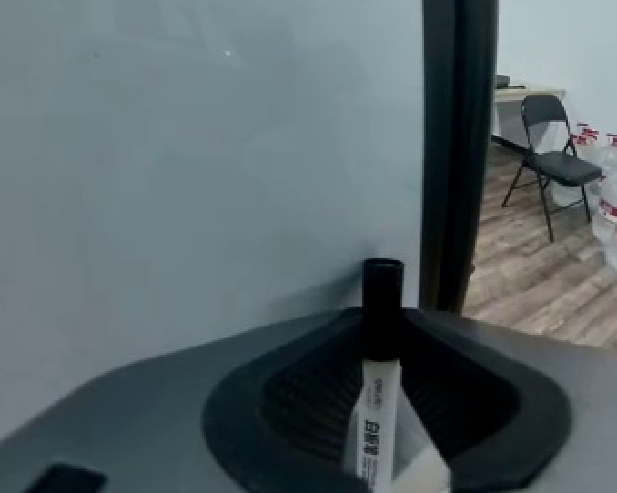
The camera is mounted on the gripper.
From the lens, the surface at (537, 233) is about 136 centimetres away.
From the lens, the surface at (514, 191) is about 174 centimetres away.
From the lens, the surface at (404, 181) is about 10 centimetres away.
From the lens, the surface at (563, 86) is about 141 centimetres away.
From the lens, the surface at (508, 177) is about 194 centimetres away.
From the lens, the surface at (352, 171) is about 8 centimetres away.
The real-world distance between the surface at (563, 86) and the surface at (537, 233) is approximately 147 centimetres.
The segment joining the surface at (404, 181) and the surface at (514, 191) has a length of 229 centimetres.
